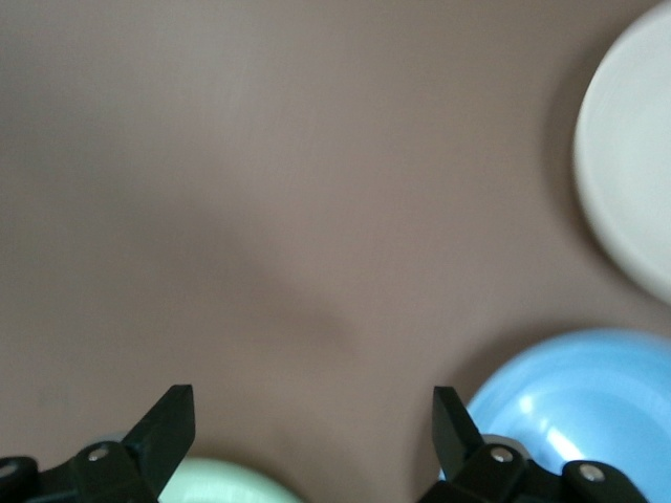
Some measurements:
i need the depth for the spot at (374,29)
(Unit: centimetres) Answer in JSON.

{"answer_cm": 28.0}

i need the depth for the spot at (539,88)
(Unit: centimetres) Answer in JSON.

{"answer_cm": 27.5}

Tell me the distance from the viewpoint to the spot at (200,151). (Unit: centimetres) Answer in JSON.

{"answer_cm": 27.6}

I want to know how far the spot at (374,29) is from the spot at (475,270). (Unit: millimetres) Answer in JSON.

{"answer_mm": 179}

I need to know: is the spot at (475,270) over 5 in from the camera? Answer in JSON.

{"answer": true}

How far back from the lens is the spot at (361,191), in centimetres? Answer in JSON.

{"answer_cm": 27.2}

